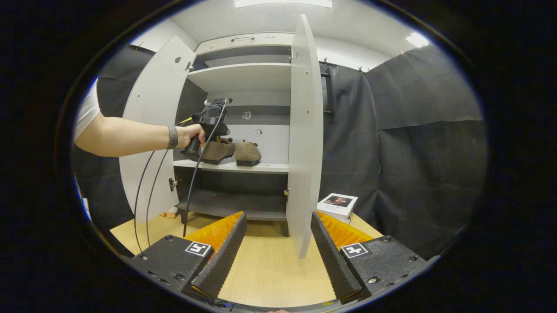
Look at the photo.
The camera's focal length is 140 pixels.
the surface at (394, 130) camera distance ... 29.8 in.
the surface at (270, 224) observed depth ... 21.7 in.
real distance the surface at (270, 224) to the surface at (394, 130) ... 43.2 in.
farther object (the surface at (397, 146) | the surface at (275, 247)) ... The surface at (397, 146).
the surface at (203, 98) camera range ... 25.0 in.
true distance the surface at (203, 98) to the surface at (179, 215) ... 28.7 in.
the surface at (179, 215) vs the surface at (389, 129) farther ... The surface at (389, 129).
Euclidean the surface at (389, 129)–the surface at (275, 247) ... 44.8 in.
